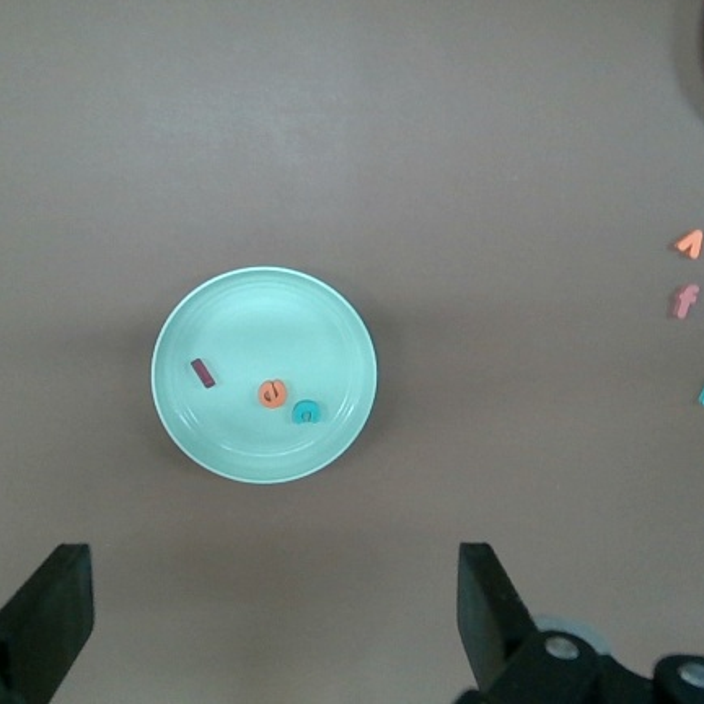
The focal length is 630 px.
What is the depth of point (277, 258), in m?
0.562
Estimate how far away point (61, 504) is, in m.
0.586
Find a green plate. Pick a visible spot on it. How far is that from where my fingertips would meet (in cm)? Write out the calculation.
Where the fingertips would meet: at (276, 558), depth ≈ 16.4 cm
Green plate: at (258, 325), depth ≈ 56.7 cm
Ahead = object depth - fingertip depth = 56.7 - 16.4 = 40.3 cm
Right of the fingertips ≈ -4.2 cm
Down from the fingertips ≈ -5.8 cm
Total distance = √(ahead² + right² + down²) = √(40.3² + (-4.2)² + (-5.8)²) = 40.9 cm
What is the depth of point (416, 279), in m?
0.575
